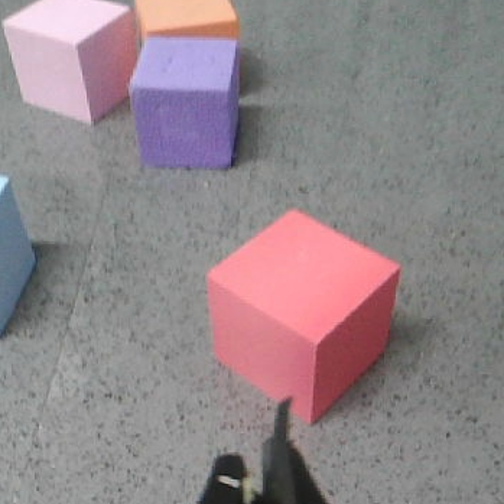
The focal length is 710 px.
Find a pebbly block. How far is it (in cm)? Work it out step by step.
Position in the image: (185, 80)
Endpoints: (184, 38), (184, 166)
Size in pixels = 166 - 38 = 128 px
Real size ≈ 8.0 cm
Distance from the camera = focal length · real size / size in pixels = 710 · 8.0 / 128 = 44.4 cm
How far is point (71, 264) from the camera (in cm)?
40.0
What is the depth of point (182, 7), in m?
0.48
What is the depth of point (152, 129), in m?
0.44
